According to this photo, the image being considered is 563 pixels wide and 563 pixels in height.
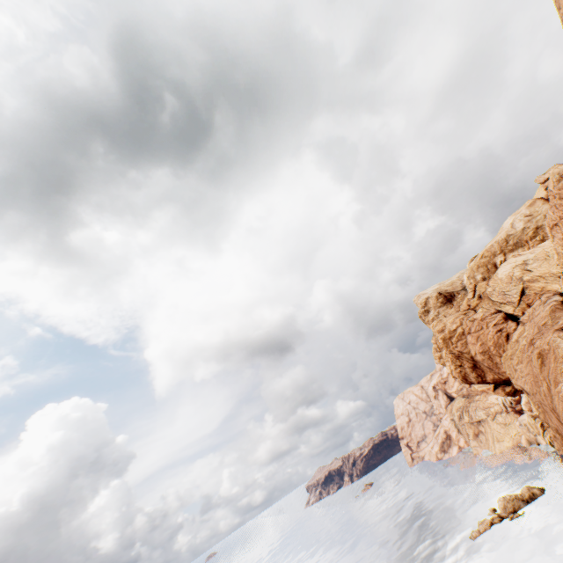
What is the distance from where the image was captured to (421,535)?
68875 mm

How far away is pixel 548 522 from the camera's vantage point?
47000 millimetres

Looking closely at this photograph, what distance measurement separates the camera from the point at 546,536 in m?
44.7

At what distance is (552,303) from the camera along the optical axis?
1795 centimetres

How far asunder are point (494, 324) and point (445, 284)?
75.8ft

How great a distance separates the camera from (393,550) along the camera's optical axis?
2785 inches

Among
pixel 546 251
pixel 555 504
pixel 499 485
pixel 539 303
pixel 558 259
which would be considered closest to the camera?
pixel 539 303

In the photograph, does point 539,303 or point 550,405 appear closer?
point 550,405

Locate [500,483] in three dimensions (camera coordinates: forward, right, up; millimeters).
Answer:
(68562, 53243, -49172)

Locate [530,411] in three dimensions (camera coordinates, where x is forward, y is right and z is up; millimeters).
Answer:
(76188, 67497, -35118)

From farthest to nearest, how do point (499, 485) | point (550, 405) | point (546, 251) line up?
point (499, 485) → point (546, 251) → point (550, 405)

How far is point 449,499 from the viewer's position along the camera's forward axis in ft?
254

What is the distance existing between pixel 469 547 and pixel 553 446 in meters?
31.2

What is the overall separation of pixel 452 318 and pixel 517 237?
1882 cm

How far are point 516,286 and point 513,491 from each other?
160 ft

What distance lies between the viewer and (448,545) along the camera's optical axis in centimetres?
5838

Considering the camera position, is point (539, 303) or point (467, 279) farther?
point (467, 279)

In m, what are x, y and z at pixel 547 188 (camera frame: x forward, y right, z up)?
(48.19, 45.55, 15.89)

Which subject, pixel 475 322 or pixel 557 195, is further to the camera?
pixel 475 322

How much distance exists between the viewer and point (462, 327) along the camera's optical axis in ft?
174

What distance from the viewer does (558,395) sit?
50.2ft

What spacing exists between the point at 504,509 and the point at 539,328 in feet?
205

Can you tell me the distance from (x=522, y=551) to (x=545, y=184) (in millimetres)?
60481
